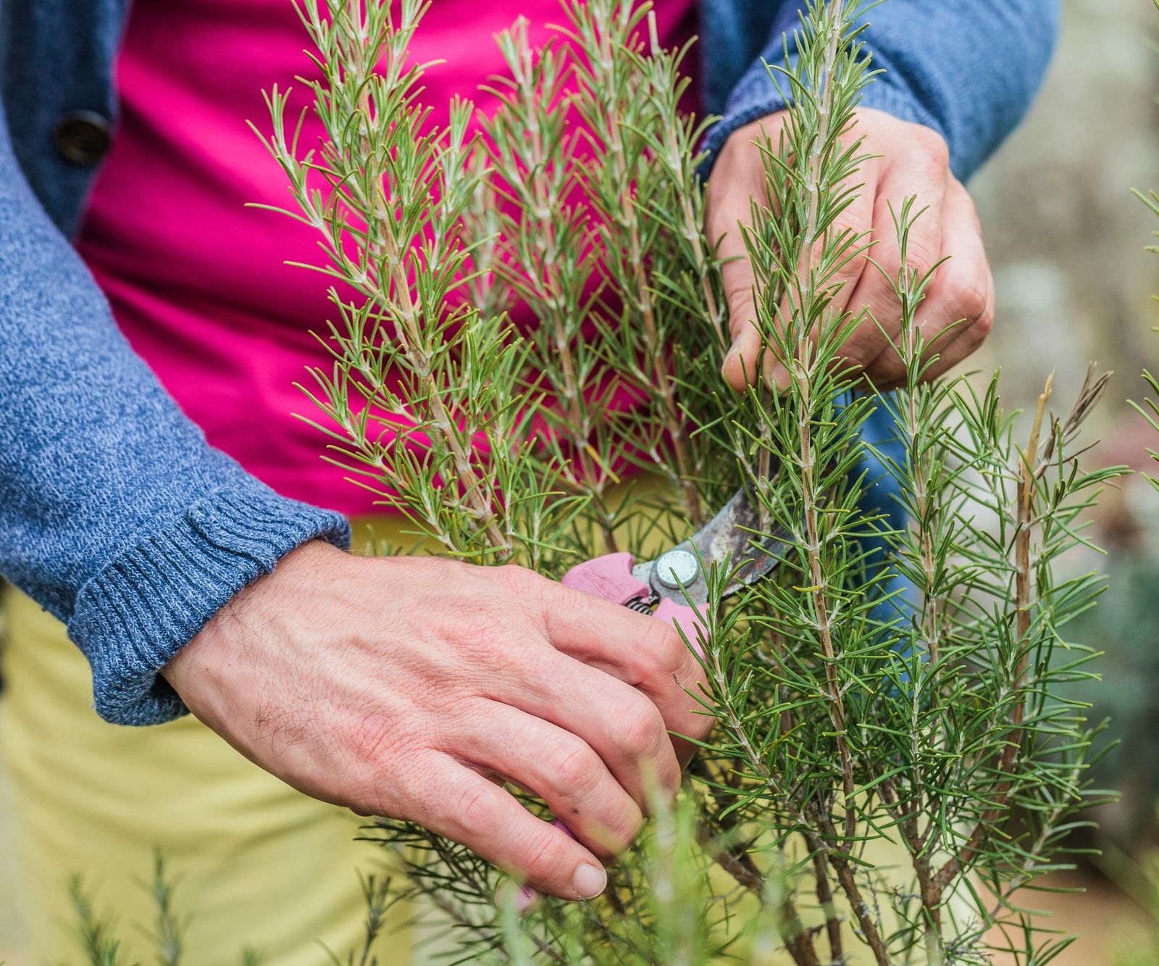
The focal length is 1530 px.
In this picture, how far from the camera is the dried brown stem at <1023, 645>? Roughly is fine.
It's 419mm away.
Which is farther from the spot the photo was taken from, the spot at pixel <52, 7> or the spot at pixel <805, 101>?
The spot at pixel <52, 7>.
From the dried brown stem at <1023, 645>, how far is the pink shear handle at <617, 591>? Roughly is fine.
They're about 117mm apart.
